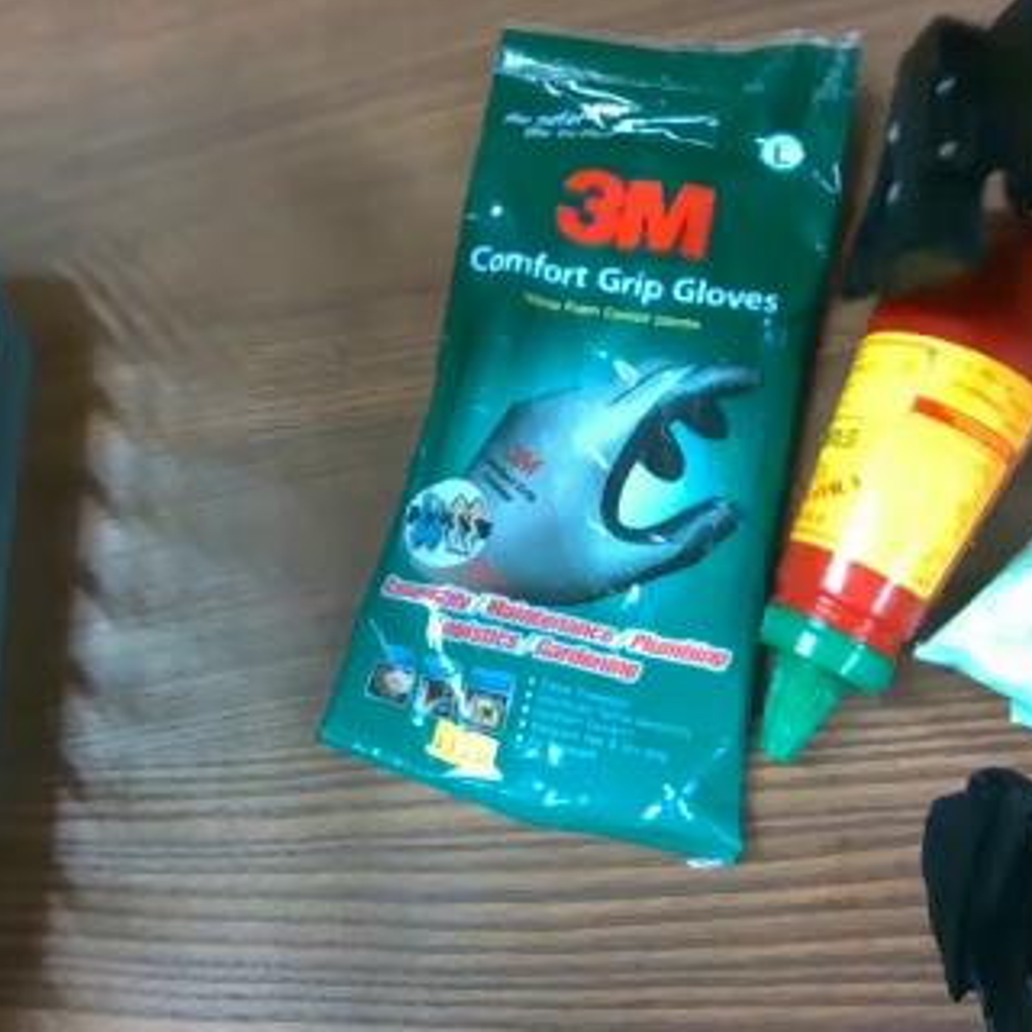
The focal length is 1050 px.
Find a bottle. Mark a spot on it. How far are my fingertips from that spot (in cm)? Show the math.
Where the fingertips would meet: pixel (448, 825), depth ~ 9.5 cm
Bottle: pixel (975, 340), depth ~ 30.0 cm
Ahead = object depth - fingertip depth = 30.0 - 9.5 = 20.5 cm
Right of the fingertips ~ 15.0 cm
Down from the fingertips ~ -6.7 cm
Total distance = sqrt(ahead**2 + right**2 + down**2) = sqrt(20.5**2 + 15.0**2 + (-6.7)**2) = 26.3 cm
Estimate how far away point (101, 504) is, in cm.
41.0
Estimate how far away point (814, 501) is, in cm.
32.4
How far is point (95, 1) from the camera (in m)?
0.492
